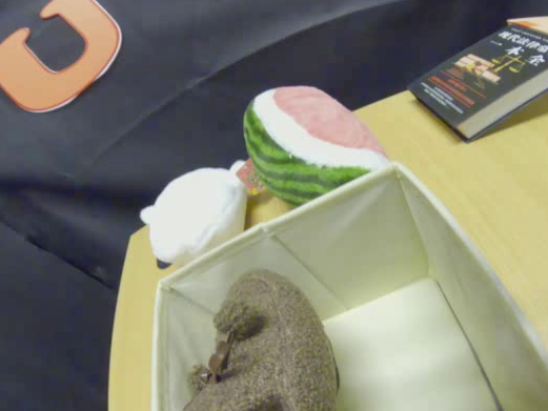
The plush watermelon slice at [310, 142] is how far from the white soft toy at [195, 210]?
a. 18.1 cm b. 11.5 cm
a
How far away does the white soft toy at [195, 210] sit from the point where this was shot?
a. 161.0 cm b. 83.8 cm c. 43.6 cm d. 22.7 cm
c
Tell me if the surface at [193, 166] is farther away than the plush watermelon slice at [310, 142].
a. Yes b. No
a
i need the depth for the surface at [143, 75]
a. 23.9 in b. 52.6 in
a
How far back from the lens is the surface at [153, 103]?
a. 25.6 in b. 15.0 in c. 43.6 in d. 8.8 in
a
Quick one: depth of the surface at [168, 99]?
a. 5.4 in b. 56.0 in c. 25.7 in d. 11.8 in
c
